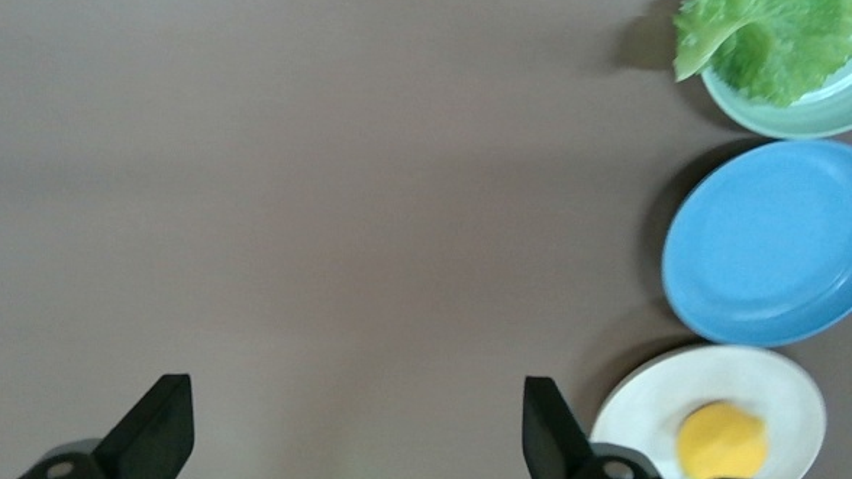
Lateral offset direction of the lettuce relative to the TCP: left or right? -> right
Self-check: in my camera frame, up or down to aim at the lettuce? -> up
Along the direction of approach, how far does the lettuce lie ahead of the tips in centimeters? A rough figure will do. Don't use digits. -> twenty-seven centimetres
